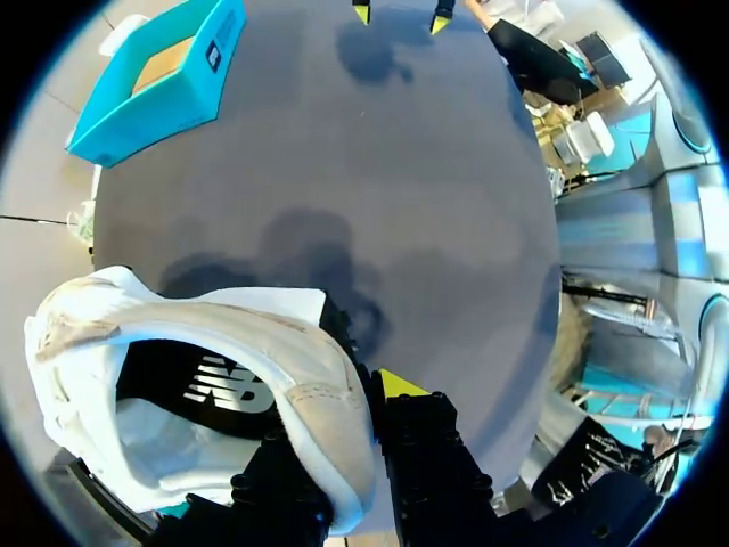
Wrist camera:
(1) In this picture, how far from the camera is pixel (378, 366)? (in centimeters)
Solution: Its depth is about 34.2 cm.
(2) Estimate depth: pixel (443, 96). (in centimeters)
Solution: 33.2 cm.
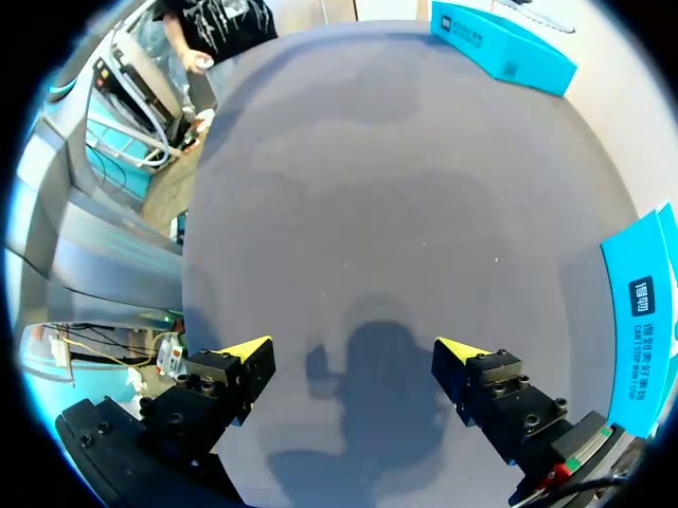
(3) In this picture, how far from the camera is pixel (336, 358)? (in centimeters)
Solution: Its depth is about 20.7 cm.
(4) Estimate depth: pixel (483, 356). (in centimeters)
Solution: 7.5 cm.
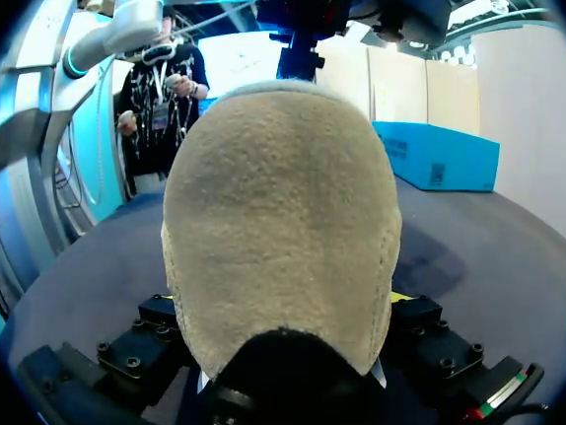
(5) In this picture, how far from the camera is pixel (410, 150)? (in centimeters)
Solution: Its depth is about 39.1 cm.
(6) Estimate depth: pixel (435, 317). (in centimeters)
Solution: 5.8 cm.
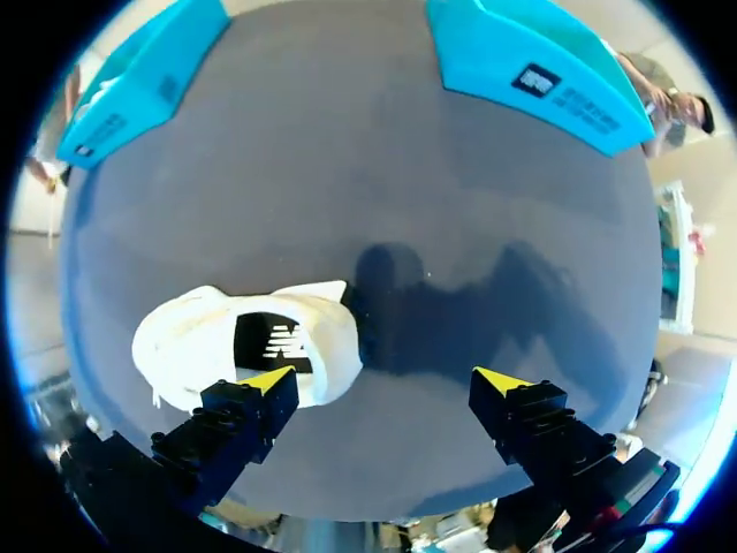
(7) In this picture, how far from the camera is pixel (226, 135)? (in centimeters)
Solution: Its depth is about 21.0 cm.
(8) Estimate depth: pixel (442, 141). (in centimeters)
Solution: 23.8 cm.
